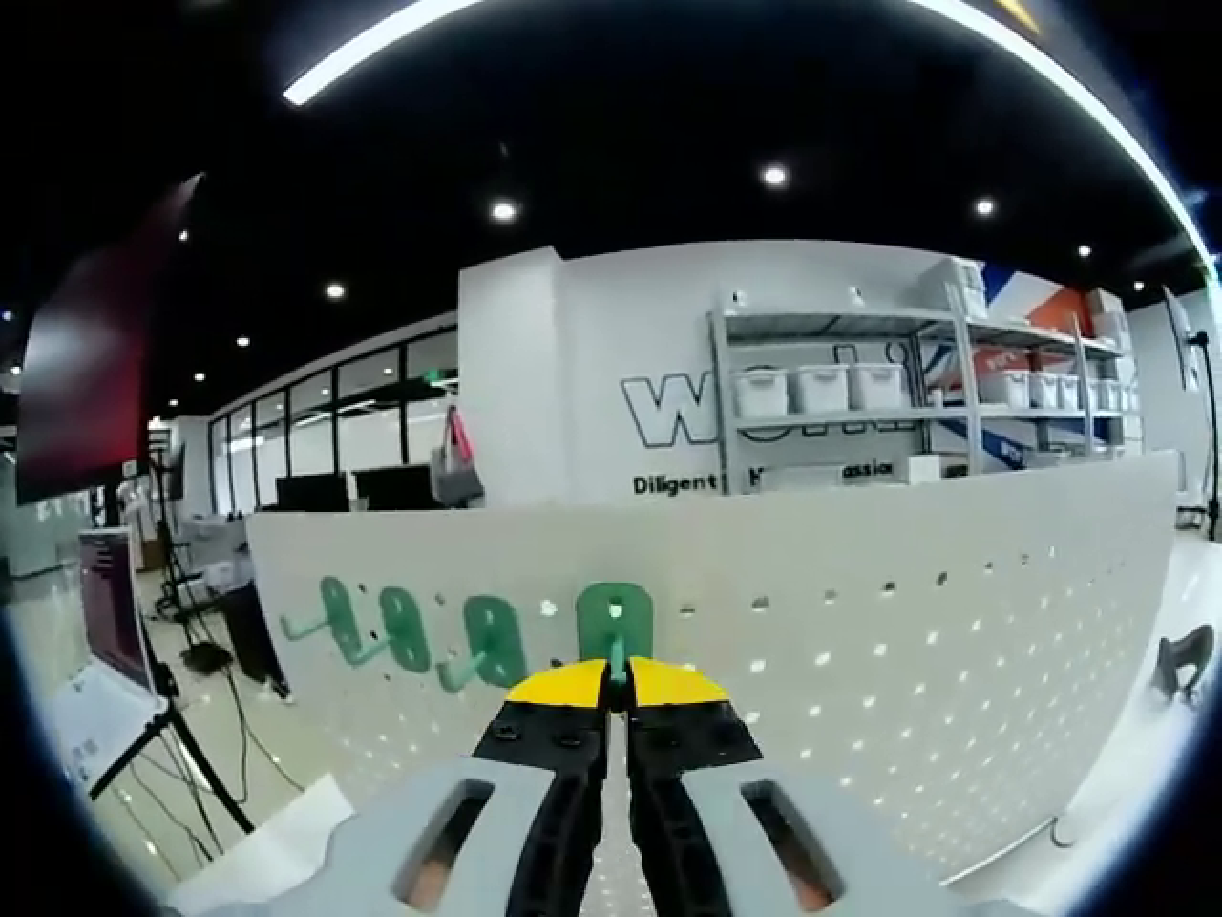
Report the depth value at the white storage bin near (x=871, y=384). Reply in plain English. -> The camera depth at the white storage bin near (x=871, y=384) is 1749 mm.
